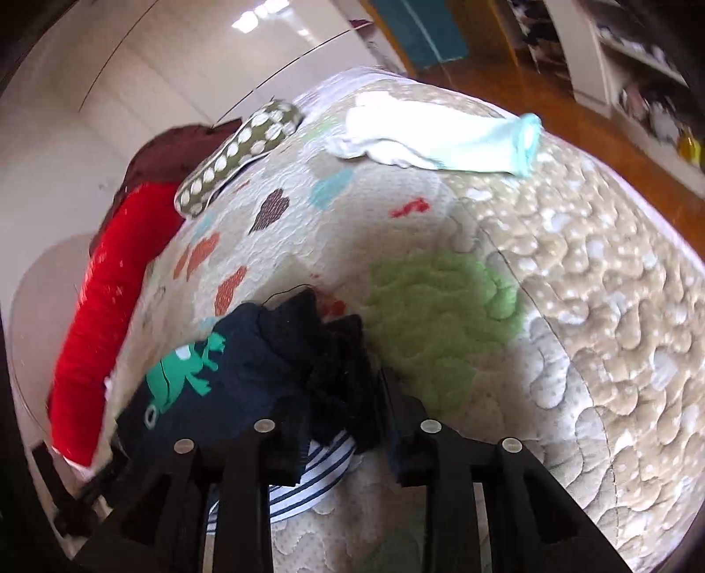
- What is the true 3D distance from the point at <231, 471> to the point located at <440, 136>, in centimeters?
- 19.1 cm
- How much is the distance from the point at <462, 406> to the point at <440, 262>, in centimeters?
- 7.3 cm
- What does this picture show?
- It shows a quilted bed with clothing and cushions on it, seen from behind the dark jaws of a gripper.
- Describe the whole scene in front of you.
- Your dark gripper reaches over a bed with a patterned, quilted cover, where a dark piece of clothing with a green animal design lies near the jaws. A white and light-aqua cloth item lies farther back, and red, maroon and green-patterned cushions or soft items line the left side. Beyond the bed are a brown floor and white shelves holding various items.
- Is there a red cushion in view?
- Yes, there is a red cushion on the left.
